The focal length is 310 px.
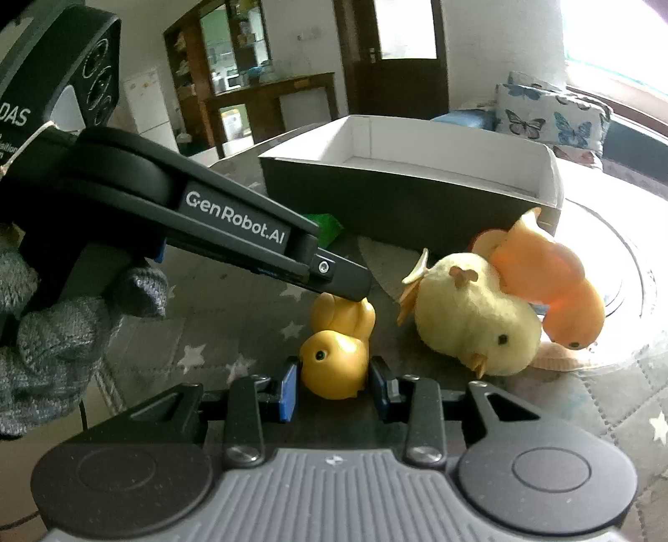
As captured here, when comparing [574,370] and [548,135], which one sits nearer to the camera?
[574,370]

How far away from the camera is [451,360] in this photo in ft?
0.567

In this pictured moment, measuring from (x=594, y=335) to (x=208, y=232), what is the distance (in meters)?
0.210

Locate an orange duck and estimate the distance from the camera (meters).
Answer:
(555, 288), 0.149 meters

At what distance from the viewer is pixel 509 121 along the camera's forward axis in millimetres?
1216

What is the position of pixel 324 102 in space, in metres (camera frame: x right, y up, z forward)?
(-0.089, 1.599, 2.325)

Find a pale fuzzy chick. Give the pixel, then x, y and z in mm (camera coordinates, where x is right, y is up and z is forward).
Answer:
(472, 309), at (69, -10, 144)

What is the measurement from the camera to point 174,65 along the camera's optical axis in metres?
3.197

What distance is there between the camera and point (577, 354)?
156 millimetres

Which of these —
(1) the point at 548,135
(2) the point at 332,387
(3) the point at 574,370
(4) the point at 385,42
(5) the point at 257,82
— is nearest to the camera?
(2) the point at 332,387

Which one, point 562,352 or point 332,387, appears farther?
point 562,352

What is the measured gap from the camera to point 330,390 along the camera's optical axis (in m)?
0.129

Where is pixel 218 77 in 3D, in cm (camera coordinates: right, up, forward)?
(-165.1, 301.9, 345.8)

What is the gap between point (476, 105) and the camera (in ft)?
4.604

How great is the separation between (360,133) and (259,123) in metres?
2.914

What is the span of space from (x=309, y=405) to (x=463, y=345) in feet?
0.294

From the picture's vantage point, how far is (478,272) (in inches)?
6.04

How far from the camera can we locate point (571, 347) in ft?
0.492

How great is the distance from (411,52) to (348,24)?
1.790 ft
